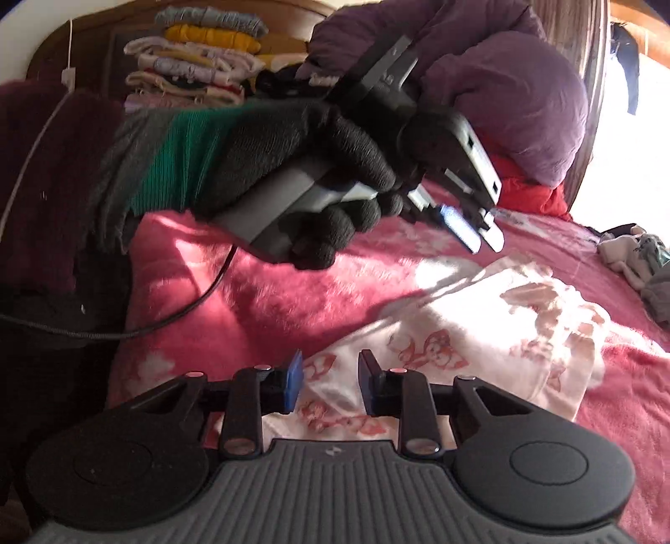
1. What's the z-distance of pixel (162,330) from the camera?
About 6.8 inches from the camera.
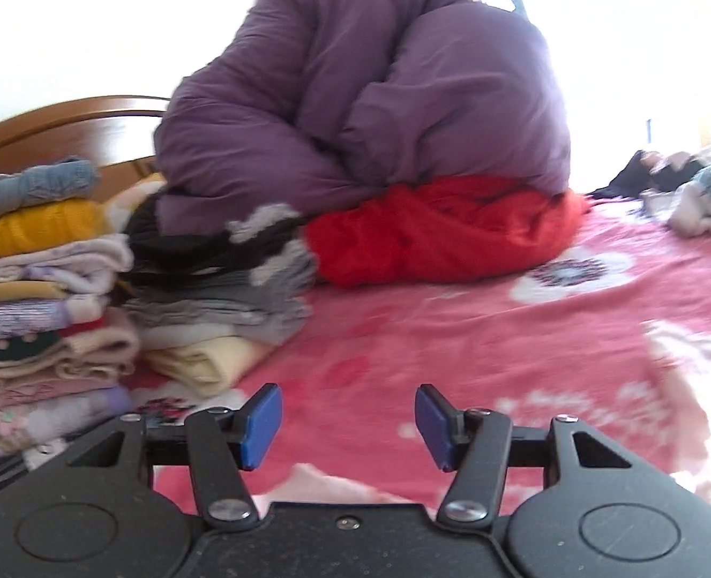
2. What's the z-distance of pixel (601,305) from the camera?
About 15.6 inches from the camera.
